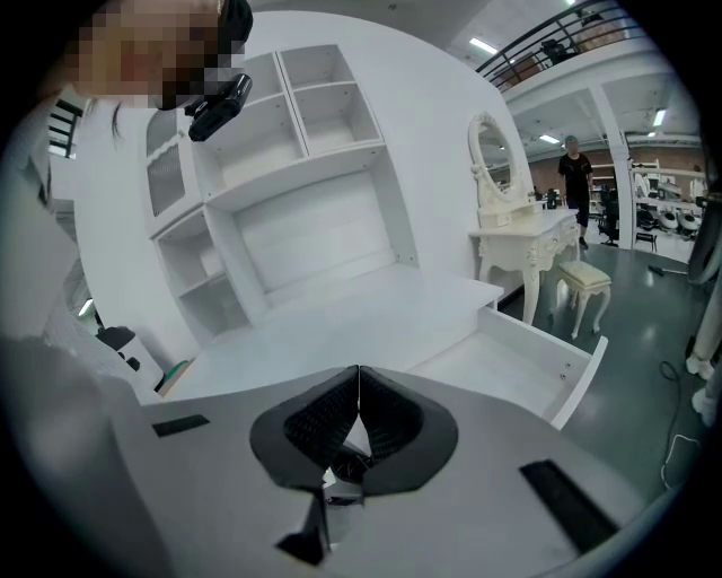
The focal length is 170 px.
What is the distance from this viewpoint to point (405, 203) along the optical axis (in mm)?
612

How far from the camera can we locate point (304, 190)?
2.385 feet

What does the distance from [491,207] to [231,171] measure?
1.556m

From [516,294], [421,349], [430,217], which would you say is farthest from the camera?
[516,294]

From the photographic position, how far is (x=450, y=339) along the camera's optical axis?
0.404 m

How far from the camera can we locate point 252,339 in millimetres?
511

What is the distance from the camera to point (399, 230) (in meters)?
0.739

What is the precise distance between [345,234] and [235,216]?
55.0 cm

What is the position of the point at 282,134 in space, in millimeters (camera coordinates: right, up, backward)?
(-381, 735, -621)

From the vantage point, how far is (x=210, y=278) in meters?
0.503

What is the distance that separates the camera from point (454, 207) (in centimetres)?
93.7

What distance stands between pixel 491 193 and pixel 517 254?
0.527 m

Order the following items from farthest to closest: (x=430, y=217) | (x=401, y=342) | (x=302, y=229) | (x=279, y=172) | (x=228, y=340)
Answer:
1. (x=430, y=217)
2. (x=302, y=229)
3. (x=228, y=340)
4. (x=279, y=172)
5. (x=401, y=342)

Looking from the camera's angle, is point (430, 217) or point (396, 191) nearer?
point (396, 191)

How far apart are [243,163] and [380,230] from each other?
775 mm

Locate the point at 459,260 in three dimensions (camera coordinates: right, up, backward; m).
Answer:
(0.654, 0.172, -1.031)

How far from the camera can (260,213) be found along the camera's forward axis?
2.303ft

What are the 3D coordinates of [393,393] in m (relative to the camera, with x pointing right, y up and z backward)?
(0.016, -0.053, -0.075)

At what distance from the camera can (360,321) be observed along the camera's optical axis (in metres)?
0.446

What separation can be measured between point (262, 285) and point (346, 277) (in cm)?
42.8

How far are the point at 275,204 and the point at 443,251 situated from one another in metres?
0.970

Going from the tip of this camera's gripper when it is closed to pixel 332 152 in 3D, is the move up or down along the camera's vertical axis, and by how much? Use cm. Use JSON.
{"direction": "up", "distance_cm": 51.7}

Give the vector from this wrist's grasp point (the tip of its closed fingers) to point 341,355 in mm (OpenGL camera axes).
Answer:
(-35, -92, -235)

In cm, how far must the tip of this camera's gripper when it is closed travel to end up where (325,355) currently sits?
27.4

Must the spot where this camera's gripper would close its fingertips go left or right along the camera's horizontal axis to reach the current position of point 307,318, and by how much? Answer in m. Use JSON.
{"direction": "left", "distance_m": 0.173}

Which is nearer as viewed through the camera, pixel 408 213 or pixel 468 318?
pixel 468 318
